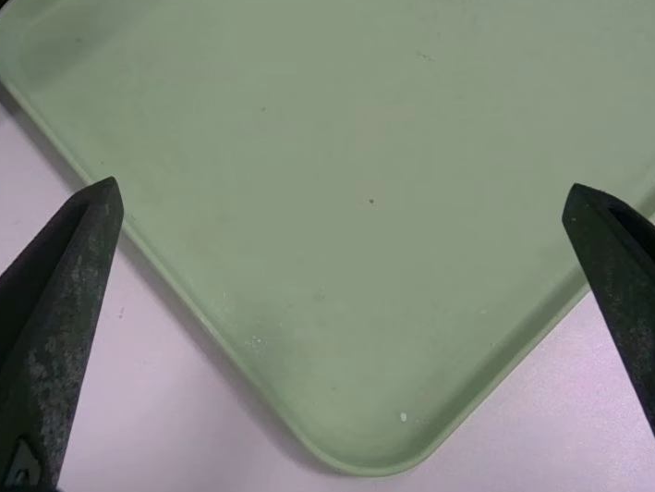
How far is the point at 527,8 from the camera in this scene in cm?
29.7

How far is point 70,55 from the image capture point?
0.884 feet

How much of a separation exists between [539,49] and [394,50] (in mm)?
70

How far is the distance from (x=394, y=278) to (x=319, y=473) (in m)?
0.08

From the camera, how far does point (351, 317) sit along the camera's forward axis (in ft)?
0.80

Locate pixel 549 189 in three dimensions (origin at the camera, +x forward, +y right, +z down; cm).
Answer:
(26.8, 9.8, -2.5)

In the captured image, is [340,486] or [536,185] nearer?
[340,486]

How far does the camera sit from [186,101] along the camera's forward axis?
268mm

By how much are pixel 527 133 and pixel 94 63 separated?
20.3 cm

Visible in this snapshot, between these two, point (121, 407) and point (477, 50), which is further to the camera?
point (477, 50)

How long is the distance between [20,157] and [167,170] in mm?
67

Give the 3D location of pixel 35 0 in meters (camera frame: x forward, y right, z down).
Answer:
(0.269, -0.139, -0.116)

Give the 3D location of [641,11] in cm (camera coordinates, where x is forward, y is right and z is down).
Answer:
(30.1, 15.8, -11.8)

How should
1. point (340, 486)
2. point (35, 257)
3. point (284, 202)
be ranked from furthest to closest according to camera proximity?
point (284, 202) > point (340, 486) > point (35, 257)

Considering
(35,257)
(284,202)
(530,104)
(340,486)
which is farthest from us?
(530,104)

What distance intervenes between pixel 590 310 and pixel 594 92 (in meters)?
0.10

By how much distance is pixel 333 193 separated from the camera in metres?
0.26

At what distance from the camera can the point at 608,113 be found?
281 mm

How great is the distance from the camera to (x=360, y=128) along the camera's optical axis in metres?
0.27

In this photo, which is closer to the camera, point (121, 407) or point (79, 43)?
point (121, 407)

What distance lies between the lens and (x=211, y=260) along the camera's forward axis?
24.6cm

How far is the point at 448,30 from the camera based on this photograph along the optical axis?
0.29 meters

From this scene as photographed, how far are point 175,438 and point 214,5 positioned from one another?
20.0 centimetres
